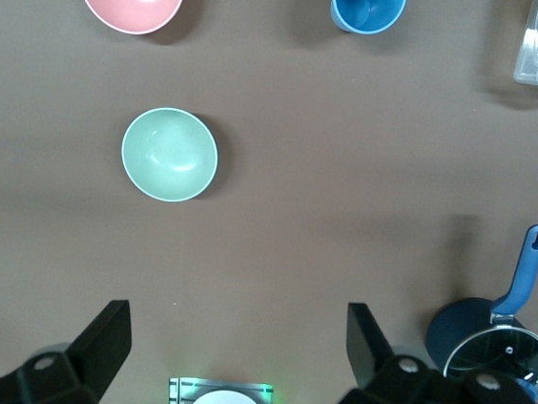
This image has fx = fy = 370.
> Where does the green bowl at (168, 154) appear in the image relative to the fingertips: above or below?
above
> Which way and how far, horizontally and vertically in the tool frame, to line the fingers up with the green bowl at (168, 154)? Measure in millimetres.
left: 137 millimetres, up: 46 millimetres
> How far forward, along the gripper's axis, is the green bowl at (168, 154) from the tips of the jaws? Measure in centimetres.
41.6 centimetres
